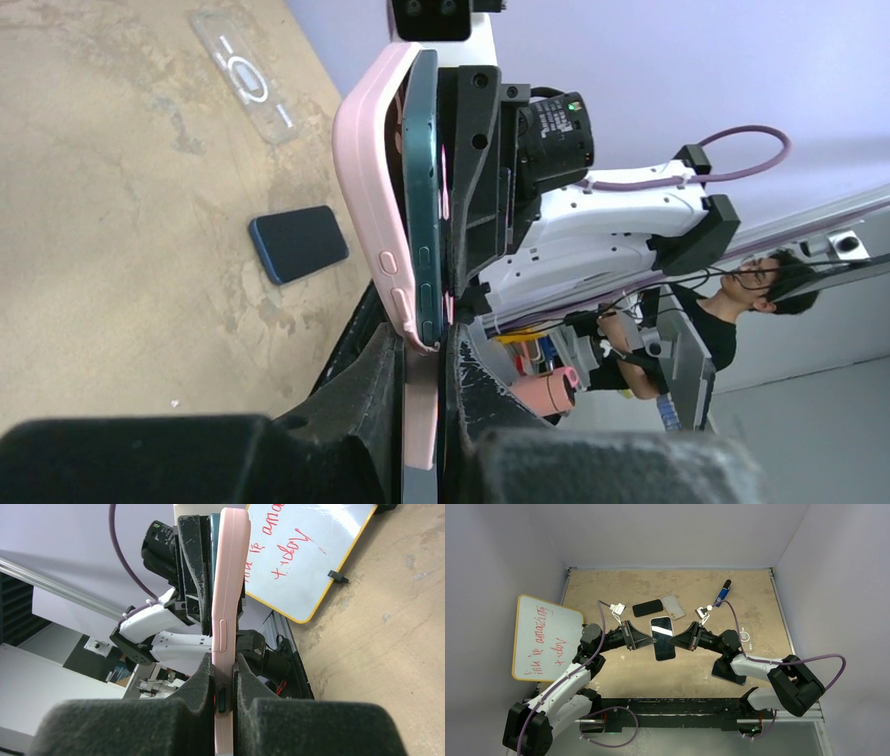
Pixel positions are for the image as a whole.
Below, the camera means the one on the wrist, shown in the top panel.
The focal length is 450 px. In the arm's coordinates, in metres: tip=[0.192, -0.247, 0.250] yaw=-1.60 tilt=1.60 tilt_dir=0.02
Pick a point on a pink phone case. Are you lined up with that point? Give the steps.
Pink phone case: at (367, 180)
Spot straight below the gripper: (31, 476)
Gap right in the image ≈ -0.061 m (measured in the arm's xy plane; from this camera angle, the point appears right of the landing spot)
Gap up in the image ≈ -0.008 m (measured in the arm's xy plane; from this camera angle, the point appears above the landing spot)
Image right, in the arm's axes = (cos(yaw), sin(yaw)) = (cos(-1.60), sin(-1.60)) = (-0.029, -1.000)
Image up, in the arm's axes = (-sin(yaw), cos(yaw)) = (1.000, -0.029)
Move = gap right × image right + gap up × image up = -0.061 × (-0.029, -1.000) + (-0.008) × (1.000, -0.029) = (-0.006, 0.061) m
Target = tip + move = (0.192, -0.247) + (-0.006, 0.061) = (0.186, -0.186) m
Length of the move = √((-0.006)² + 0.061²) = 0.061 m
Lined up (within 0.02 m)? 0.061 ≥ 0.02, so no
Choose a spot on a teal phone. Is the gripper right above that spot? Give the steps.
Teal phone: at (422, 189)
Spot straight below the gripper: (31, 476)
Gap right in the image ≈ -0.053 m (measured in the arm's xy plane; from this camera angle, the point appears right of the landing spot)
Gap up in the image ≈ -0.007 m (measured in the arm's xy plane; from this camera angle, the point appears above the landing spot)
Image right, in the arm's axes = (cos(yaw), sin(yaw)) = (cos(-1.60), sin(-1.60)) = (-0.029, -1.000)
Image up, in the arm's axes = (-sin(yaw), cos(yaw)) = (1.000, -0.029)
Move = gap right × image right + gap up × image up = -0.053 × (-0.029, -1.000) + (-0.007) × (1.000, -0.029) = (-0.005, 0.053) m
Target = tip + move = (0.192, -0.247) + (-0.005, 0.053) = (0.187, -0.194) m
Length of the move = √((-0.005)² + 0.053²) = 0.053 m
Lined up (within 0.02 m)? 0.053 ≥ 0.02, so no
